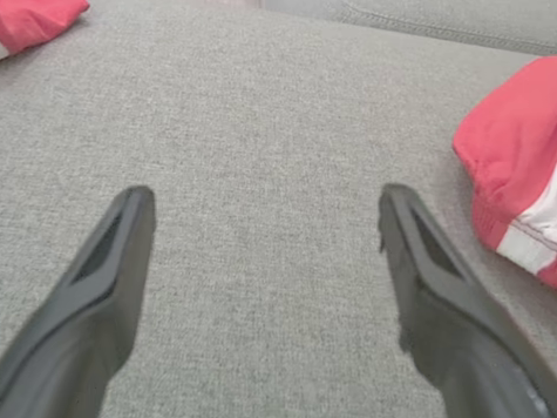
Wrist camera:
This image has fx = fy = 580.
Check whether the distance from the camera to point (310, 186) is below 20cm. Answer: no
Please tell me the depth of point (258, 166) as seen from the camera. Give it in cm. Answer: approx. 27.3cm
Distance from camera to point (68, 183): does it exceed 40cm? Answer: no
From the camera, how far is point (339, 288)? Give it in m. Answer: approx. 0.228m
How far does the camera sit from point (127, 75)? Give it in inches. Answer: approx. 12.5in
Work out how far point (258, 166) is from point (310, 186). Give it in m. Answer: approx. 0.026m
